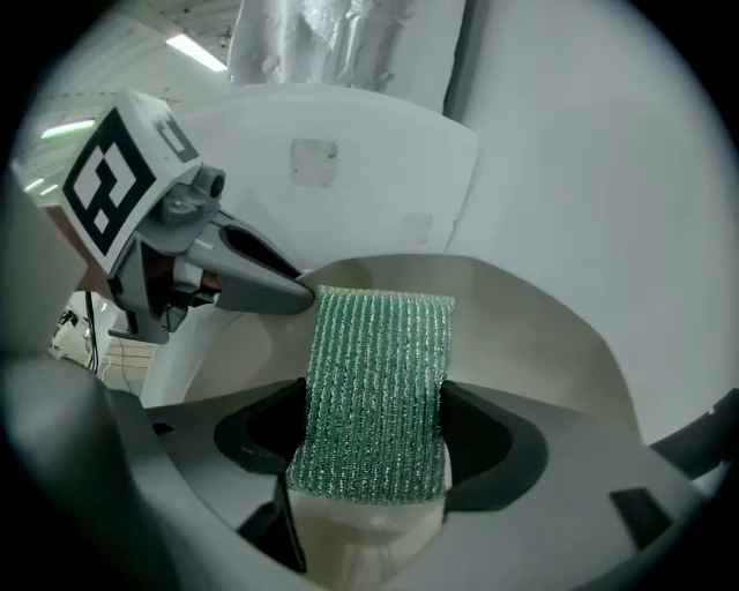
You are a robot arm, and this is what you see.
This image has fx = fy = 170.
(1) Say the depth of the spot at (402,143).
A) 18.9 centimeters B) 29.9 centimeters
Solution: A)
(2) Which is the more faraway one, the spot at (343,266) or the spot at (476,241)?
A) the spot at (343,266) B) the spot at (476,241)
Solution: B)
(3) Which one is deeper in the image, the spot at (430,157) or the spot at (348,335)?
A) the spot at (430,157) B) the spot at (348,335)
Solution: A)
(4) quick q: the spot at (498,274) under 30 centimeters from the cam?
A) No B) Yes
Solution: B)
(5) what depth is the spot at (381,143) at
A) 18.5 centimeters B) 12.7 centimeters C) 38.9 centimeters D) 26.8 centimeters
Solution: A)
